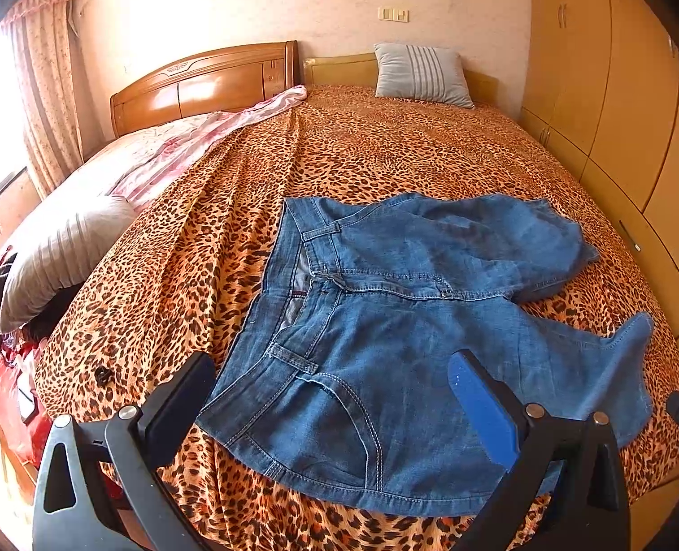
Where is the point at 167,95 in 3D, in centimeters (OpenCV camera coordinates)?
(-121.8, -128.1, 136.2)

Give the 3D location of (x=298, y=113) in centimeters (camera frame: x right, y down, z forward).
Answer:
(-14.4, -57.6, 85.1)

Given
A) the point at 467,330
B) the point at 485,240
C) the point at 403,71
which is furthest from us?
the point at 403,71

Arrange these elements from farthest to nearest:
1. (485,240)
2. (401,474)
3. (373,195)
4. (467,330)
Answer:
1. (373,195)
2. (485,240)
3. (467,330)
4. (401,474)

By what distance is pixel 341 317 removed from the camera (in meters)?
0.26

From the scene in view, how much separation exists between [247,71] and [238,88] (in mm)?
132

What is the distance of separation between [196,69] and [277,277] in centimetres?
185.6

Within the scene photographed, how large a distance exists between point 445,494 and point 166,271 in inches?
16.76

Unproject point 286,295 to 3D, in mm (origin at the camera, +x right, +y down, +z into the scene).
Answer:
(-59, 23, 301)

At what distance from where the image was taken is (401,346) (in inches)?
8.89

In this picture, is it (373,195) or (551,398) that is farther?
(373,195)

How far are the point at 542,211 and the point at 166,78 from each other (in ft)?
7.23

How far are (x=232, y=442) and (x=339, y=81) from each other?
1.73m

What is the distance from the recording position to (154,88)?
131.0 centimetres

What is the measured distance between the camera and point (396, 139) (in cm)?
65.1

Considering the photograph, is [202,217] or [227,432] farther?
[202,217]

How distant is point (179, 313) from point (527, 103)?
1949 millimetres

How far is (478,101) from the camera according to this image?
118.5 centimetres

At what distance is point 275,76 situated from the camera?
4.311 ft

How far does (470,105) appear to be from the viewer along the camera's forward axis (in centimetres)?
103.6

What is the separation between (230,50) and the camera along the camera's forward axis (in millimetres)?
1181

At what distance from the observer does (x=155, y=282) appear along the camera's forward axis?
33.6cm

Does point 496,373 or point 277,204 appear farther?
point 277,204
